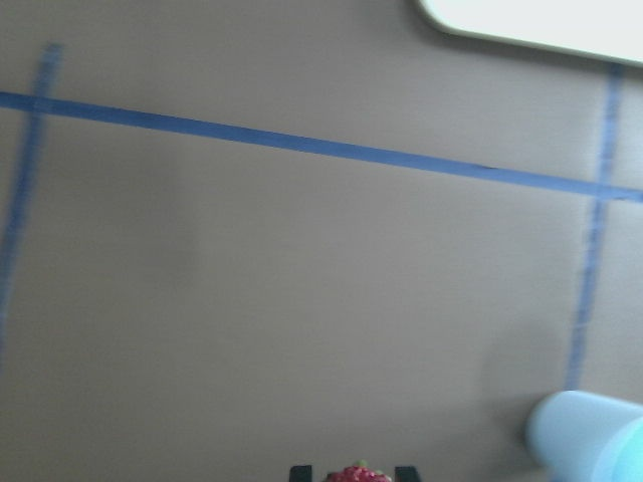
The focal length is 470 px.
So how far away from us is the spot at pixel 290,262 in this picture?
Approx. 310 mm.
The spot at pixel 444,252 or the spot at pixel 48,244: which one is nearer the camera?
The spot at pixel 48,244.
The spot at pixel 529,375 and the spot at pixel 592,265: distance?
Approx. 94 mm.
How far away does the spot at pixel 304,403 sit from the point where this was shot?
Approx. 310 mm.
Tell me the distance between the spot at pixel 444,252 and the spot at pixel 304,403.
Approx. 141 mm.
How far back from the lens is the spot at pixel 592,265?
Approx. 347 mm.
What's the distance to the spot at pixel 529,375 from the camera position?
Approx. 337 mm.
